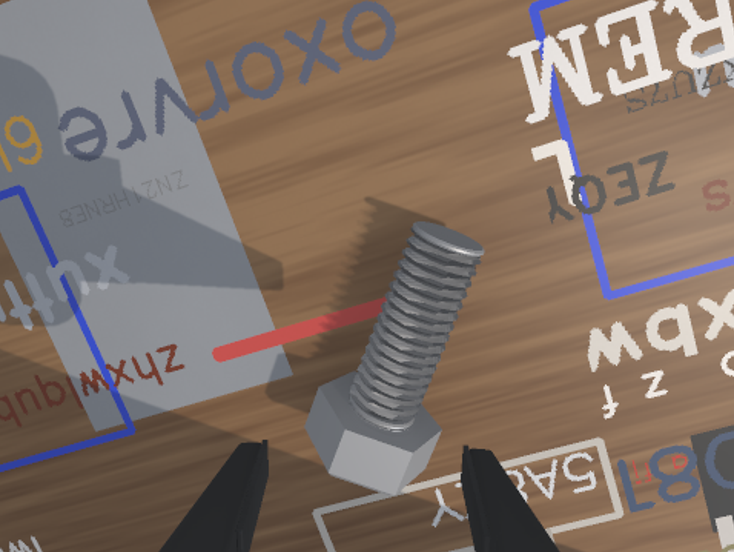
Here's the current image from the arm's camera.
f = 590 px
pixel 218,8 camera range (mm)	148
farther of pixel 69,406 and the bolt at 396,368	pixel 69,406
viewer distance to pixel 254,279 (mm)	171
